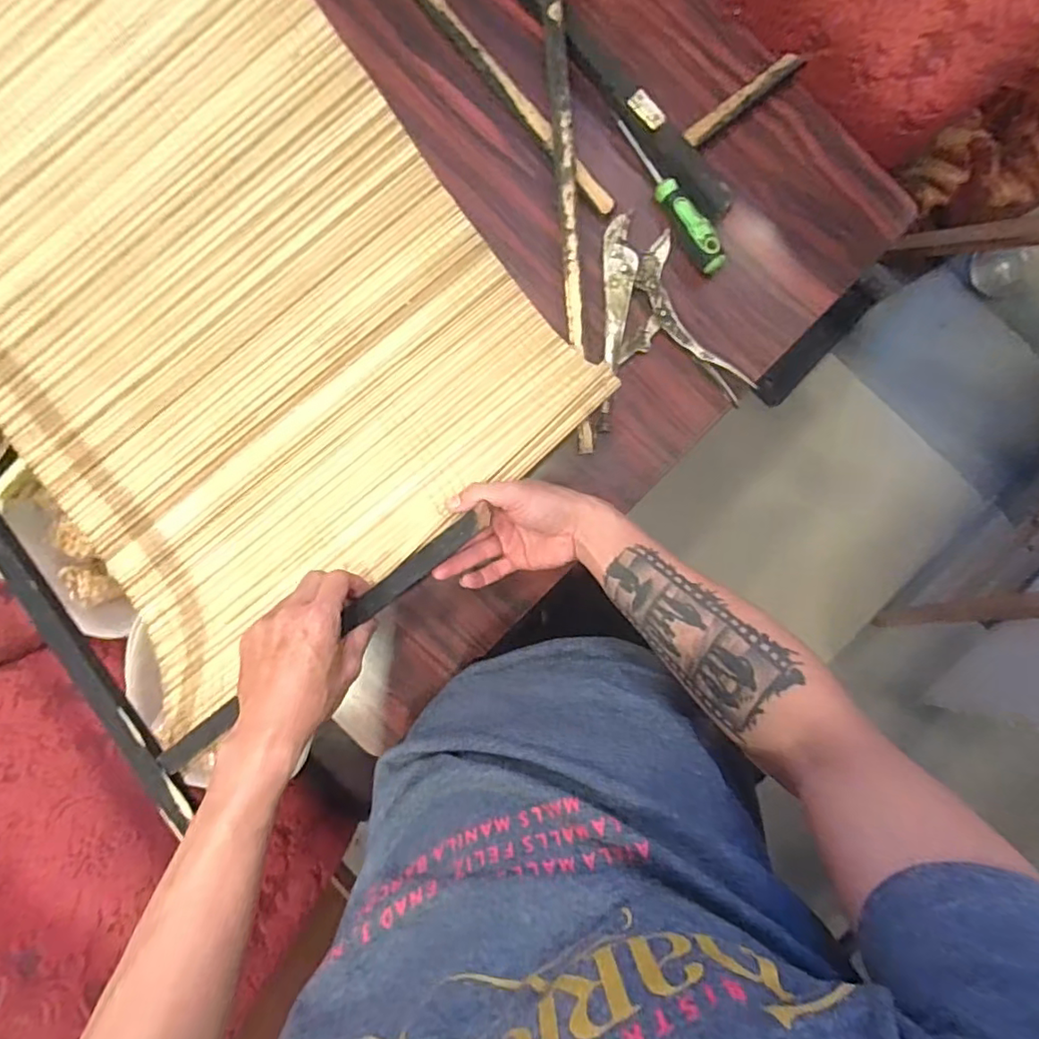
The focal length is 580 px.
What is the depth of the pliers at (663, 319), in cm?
59.0
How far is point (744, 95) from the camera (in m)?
0.574
